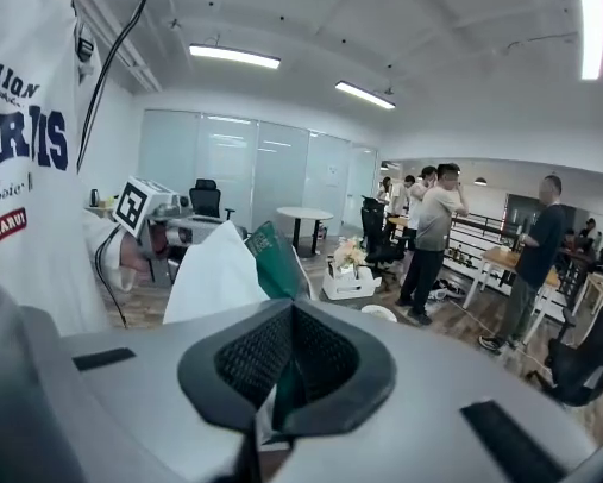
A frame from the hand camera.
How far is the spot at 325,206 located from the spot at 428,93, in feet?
12.1 feet

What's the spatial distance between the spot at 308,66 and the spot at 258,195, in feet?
9.3 feet

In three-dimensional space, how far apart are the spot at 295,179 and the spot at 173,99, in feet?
9.8 feet

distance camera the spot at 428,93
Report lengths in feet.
8.9 feet

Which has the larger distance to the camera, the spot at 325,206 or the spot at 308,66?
The spot at 325,206

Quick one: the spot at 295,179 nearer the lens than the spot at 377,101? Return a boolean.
False

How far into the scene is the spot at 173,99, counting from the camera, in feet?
7.4 feet

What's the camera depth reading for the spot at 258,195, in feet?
11.7 feet

